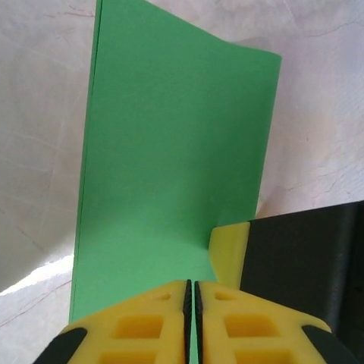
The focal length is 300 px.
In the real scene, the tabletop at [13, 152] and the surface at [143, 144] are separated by 5 centimeters, point to point.
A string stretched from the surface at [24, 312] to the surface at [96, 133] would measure 6 centimeters.
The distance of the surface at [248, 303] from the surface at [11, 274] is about 7 centimeters.
